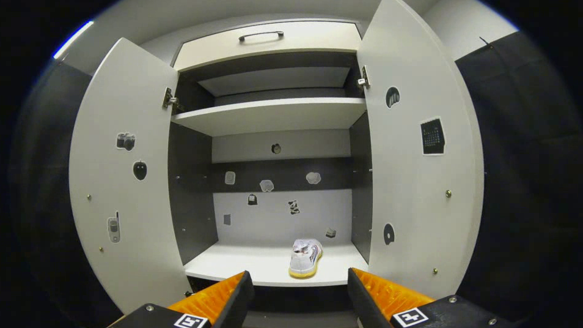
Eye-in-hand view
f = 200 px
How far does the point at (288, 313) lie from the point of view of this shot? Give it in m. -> 0.43 m
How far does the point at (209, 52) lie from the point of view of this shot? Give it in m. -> 0.42 m
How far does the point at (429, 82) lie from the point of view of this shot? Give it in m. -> 0.16 m
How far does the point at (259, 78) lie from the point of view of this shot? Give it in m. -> 0.58 m
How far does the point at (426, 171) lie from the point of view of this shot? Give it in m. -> 0.19 m
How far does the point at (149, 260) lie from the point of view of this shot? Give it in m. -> 0.29 m
